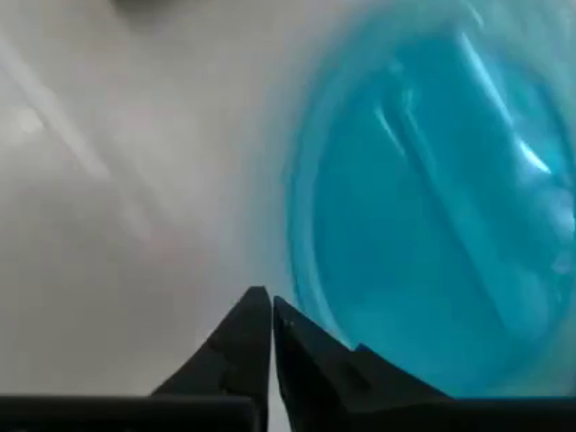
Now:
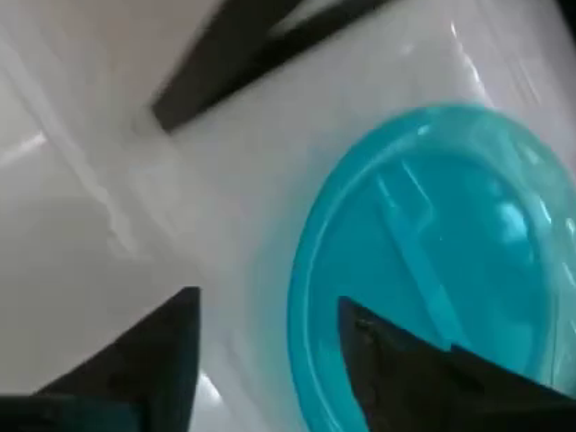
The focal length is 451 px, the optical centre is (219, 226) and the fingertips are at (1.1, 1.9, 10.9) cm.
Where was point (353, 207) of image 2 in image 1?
[347, 133]
